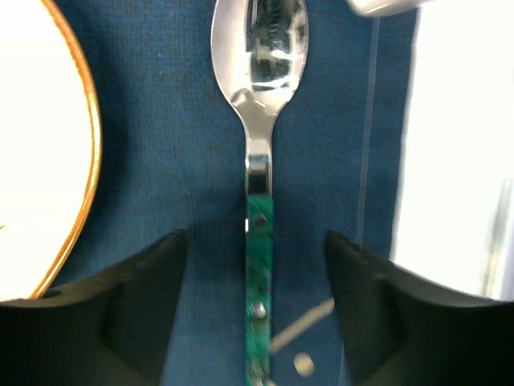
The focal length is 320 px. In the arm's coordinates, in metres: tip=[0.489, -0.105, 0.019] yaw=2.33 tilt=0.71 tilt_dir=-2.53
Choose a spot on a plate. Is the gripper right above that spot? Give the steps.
Plate: at (50, 138)
Where the gripper would land: (253, 233)
Offset right in the picture ≈ -0.085 m
Offset up in the picture ≈ 0.046 m
Picture right, in the arm's axes = (cos(yaw), sin(yaw)) = (cos(2.33), sin(2.33)) = (-0.688, 0.725)
Picture up, in the arm's axes = (-sin(yaw), cos(yaw)) = (-0.725, -0.688)
Move = offset right · picture right + offset up · picture up = -0.085 · (-0.688, 0.725) + 0.046 · (-0.725, -0.688) = (0.025, -0.093) m
Goal = tip + move = (0.489, -0.105) + (0.025, -0.093) = (0.514, -0.198) m
Distance to move = √(0.025² + (-0.093)²) = 0.096 m
Lined up (within 0.02 m)? 0.096 ≥ 0.02, so no
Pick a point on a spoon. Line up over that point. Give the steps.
Spoon: at (259, 36)
Where the gripper would land: (253, 233)
Offset right in the picture ≈ 0.004 m
Offset up in the picture ≈ 0.089 m
Picture right, in the arm's axes = (cos(yaw), sin(yaw)) = (cos(2.33), sin(2.33)) = (-0.688, 0.725)
Picture up, in the arm's axes = (-sin(yaw), cos(yaw)) = (-0.725, -0.688)
Move = offset right · picture right + offset up · picture up = 0.004 · (-0.688, 0.725) + 0.089 · (-0.725, -0.688) = (-0.067, -0.058) m
Goal = tip + move = (0.489, -0.105) + (-0.067, -0.058) = (0.422, -0.163) m
Distance to move = √((-0.067)² + (-0.058)²) = 0.089 m
Lined up before the move (within 0.02 m)? 0.089 ≥ 0.02, so no
